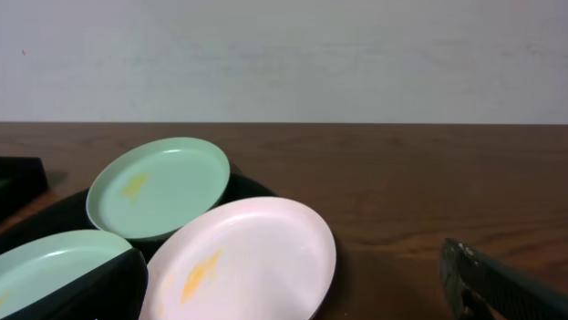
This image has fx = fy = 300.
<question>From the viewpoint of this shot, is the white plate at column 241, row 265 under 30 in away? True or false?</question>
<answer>True</answer>
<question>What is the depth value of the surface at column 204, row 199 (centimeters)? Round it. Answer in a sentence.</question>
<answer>The range from the camera to the surface at column 204, row 199 is 37 cm.</answer>
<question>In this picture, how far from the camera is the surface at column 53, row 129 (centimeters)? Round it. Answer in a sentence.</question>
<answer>The surface at column 53, row 129 is at a depth of 67 cm.</answer>
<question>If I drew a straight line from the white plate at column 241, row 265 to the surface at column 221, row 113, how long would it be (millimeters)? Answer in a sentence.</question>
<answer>The Euclidean distance from the white plate at column 241, row 265 to the surface at column 221, row 113 measures 412 mm.</answer>
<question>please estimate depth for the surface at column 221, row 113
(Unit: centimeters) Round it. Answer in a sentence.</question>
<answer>The camera sees the surface at column 221, row 113 at a depth of 63 cm.</answer>
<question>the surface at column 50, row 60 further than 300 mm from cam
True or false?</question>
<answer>True</answer>
